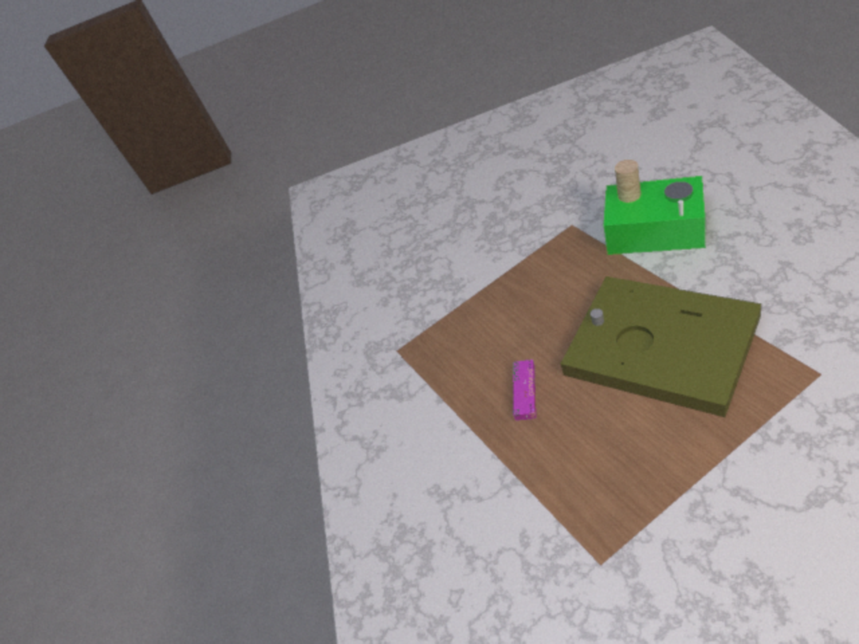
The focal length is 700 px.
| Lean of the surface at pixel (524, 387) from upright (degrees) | 90 |
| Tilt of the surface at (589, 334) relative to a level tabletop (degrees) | 0 |
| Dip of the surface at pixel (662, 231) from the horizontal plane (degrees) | 90 |
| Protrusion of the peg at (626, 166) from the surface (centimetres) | 6 |
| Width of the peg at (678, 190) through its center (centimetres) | 4 |
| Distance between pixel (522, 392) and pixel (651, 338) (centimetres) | 19 |
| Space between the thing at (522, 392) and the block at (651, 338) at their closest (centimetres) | 4 |
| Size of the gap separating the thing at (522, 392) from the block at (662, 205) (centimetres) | 24 |
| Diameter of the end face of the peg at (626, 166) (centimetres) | 3 |
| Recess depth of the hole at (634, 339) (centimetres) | 1 |
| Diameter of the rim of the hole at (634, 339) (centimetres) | 5 |
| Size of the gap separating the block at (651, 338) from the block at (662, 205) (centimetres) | 7 |
